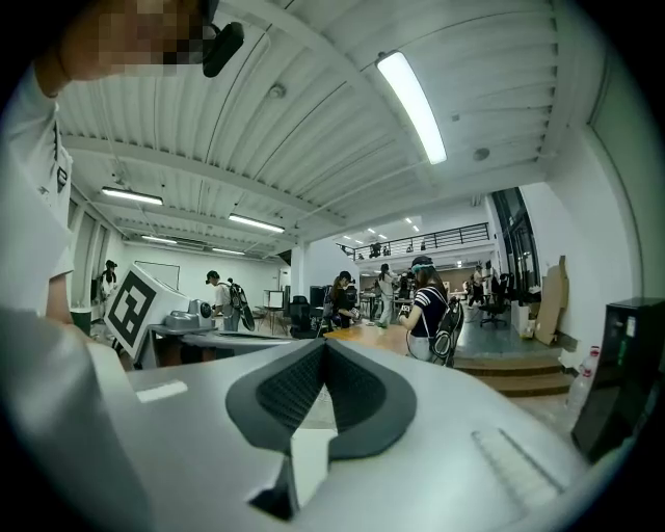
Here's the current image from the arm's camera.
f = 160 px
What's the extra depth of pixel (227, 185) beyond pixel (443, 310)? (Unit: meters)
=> around 0.84 m
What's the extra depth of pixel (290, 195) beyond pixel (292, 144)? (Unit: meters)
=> around 1.06 m
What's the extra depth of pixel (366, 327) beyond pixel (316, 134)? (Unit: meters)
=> around 0.68 m
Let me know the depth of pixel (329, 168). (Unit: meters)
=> around 2.03 m
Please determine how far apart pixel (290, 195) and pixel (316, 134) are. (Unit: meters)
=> around 1.33 m
